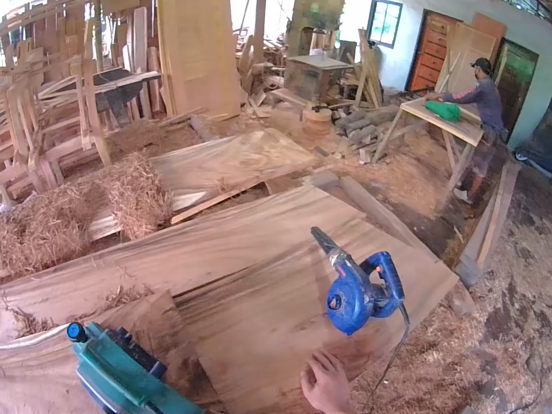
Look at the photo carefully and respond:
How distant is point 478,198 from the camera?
274.3 centimetres

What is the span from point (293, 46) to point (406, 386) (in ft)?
12.334

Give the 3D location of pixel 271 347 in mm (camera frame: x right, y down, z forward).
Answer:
(-17, 344, 624)

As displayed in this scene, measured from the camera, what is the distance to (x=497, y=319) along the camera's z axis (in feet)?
5.111

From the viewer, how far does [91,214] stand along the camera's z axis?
88.8 centimetres

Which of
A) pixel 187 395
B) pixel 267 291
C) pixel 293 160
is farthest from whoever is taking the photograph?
pixel 293 160

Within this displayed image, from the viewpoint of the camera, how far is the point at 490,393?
1127mm

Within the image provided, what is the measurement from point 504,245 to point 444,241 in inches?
30.18

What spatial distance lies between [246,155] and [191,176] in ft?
1.022

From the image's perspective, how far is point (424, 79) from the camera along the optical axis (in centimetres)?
531.7

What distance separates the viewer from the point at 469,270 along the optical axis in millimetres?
1791

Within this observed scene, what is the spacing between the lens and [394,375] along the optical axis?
1.315 m

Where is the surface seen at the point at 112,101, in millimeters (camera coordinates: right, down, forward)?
(-2044, -1278, 2850)

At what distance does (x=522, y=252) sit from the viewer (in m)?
2.112

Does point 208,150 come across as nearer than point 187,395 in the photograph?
No

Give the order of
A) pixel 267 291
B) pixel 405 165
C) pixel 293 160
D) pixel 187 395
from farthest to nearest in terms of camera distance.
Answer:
pixel 405 165
pixel 293 160
pixel 267 291
pixel 187 395

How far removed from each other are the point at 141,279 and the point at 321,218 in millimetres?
631

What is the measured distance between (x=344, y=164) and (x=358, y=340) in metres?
2.568

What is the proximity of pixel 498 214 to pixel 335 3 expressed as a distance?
2985 mm

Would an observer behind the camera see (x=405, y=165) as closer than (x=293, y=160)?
No

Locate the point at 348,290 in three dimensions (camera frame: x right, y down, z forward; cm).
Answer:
(16.5, 19.3, 60.9)

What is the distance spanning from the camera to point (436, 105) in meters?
2.339
